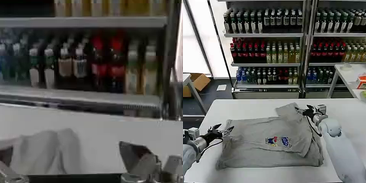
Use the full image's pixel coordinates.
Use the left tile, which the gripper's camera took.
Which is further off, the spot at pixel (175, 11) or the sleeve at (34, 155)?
Probably the spot at pixel (175, 11).
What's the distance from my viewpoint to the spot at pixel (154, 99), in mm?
Approximately 1147mm.
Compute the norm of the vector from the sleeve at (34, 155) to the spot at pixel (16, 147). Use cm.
Roughly 2.9cm.
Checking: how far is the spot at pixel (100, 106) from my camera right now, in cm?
The camera is 116.7cm from the spot at pixel (100, 106).
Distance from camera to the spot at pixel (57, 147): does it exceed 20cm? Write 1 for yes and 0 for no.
1
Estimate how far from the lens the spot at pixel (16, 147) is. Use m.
The depth is 0.319m.
